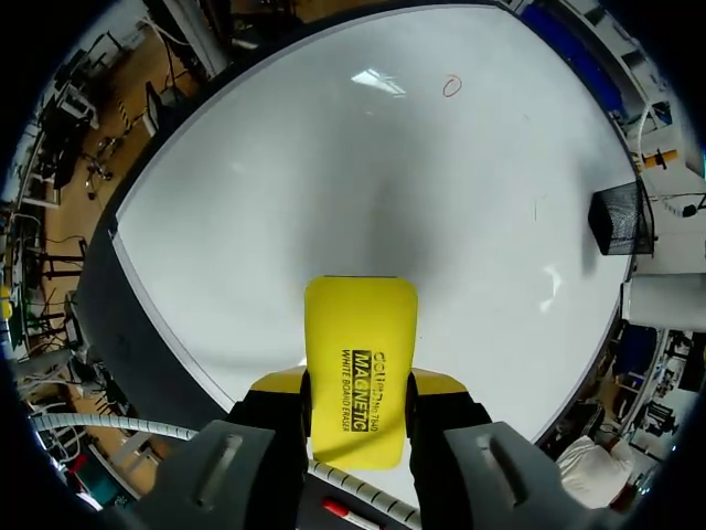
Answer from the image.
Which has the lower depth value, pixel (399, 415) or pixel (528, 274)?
Pixel (399, 415)

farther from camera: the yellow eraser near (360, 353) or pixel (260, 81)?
Pixel (260, 81)

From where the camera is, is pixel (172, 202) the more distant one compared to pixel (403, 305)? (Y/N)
Y

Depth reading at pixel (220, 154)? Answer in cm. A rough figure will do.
16 cm

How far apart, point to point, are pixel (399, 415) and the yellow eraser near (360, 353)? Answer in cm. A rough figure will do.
4 cm

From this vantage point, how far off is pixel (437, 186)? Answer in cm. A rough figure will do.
17 cm

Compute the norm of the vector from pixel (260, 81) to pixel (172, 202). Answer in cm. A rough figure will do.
15 cm

